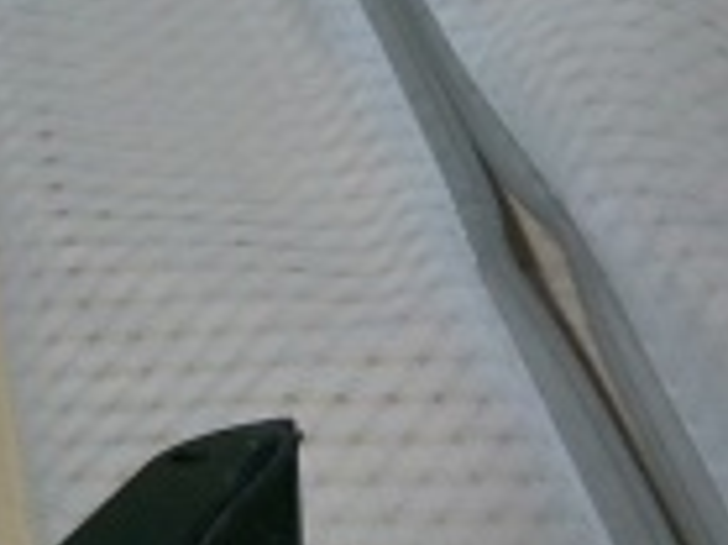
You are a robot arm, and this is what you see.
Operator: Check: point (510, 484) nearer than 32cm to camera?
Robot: Yep.
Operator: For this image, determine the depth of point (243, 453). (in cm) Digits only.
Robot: 9.2
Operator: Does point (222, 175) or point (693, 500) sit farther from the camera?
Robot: point (222, 175)
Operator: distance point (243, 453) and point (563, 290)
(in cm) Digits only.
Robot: 9.8
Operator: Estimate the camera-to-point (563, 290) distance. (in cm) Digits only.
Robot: 18.0
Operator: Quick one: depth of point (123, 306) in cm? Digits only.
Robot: 20.2
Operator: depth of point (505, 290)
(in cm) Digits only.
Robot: 18.2
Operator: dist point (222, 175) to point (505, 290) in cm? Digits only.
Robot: 6.0
